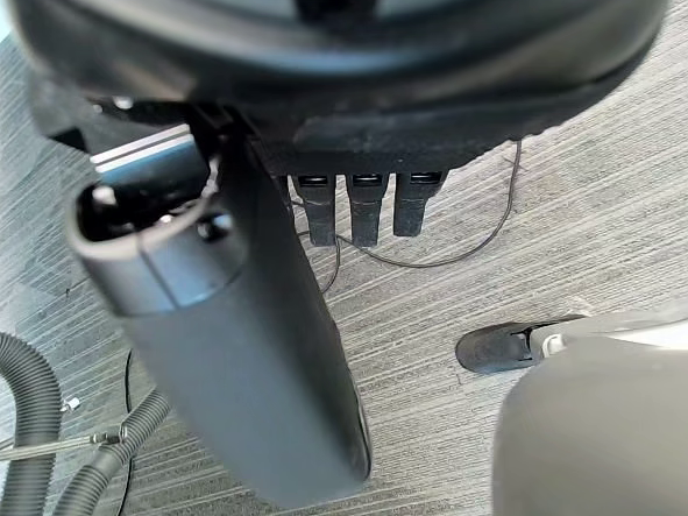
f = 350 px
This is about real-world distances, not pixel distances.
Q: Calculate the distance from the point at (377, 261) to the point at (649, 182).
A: Best guess: 41.7 centimeters.
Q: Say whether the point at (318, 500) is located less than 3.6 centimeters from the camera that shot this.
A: No
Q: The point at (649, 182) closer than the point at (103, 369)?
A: Yes
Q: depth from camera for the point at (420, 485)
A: 55.7 centimeters, roughly.
